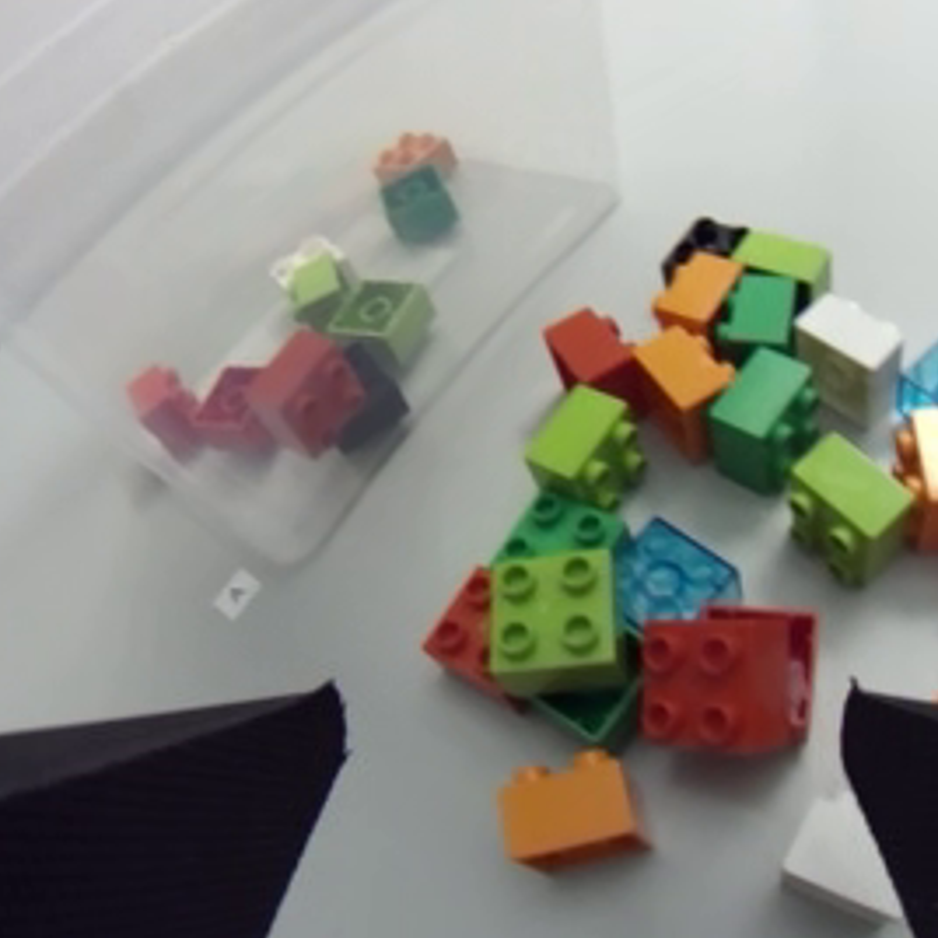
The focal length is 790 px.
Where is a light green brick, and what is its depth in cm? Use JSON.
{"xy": [589, 460], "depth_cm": 23.6}
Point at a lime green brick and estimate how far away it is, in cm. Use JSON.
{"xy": [845, 495], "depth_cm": 20.8}
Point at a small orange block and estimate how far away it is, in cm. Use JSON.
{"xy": [565, 810], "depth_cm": 18.0}
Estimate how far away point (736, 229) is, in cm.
28.9
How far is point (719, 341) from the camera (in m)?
0.252
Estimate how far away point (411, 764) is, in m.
0.227
